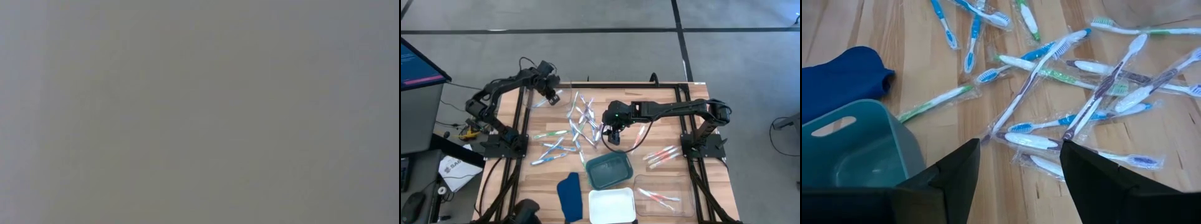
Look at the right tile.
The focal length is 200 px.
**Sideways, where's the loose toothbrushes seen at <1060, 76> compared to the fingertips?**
Close to 69 millimeters to the right.

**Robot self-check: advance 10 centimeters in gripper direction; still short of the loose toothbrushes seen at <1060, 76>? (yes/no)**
Yes.

